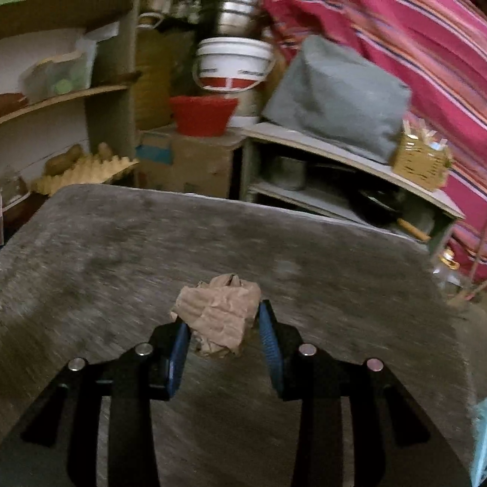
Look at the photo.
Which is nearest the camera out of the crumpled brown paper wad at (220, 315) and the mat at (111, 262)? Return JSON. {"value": "crumpled brown paper wad"}
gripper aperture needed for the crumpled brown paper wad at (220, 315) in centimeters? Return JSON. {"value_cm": 4.0}
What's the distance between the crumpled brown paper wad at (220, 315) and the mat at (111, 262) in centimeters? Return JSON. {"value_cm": 20.3}
